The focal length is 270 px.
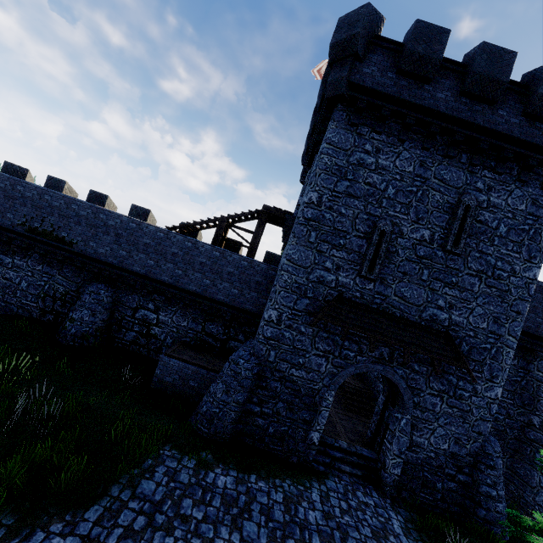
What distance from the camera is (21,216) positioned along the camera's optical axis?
13.9m

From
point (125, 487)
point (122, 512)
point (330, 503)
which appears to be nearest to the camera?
point (122, 512)

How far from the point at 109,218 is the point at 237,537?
13.9m

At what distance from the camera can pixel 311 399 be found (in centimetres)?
1058

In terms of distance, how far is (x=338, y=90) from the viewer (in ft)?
34.6

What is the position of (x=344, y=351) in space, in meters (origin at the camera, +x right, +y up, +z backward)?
(2.88, -3.15, -10.66)

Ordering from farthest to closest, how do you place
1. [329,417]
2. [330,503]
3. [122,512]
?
[329,417] → [330,503] → [122,512]

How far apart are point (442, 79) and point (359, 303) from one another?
30.1 ft

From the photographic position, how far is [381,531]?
8.19m

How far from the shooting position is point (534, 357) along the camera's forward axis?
44.4ft

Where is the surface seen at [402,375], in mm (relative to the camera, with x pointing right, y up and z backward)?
(5137, -4073, -10641)

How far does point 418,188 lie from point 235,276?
8.98m

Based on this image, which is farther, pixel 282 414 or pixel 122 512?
pixel 282 414

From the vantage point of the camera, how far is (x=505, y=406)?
13523 mm

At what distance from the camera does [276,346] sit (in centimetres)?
1066

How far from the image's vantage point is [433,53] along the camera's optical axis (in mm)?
9906

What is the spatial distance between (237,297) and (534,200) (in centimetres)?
1321

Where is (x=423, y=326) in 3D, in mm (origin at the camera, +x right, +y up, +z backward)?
(5969, -2145, -10641)

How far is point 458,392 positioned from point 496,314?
342 cm

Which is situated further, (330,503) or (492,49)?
(492,49)

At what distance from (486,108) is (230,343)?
14.9 meters

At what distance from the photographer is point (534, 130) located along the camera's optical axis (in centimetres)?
1038
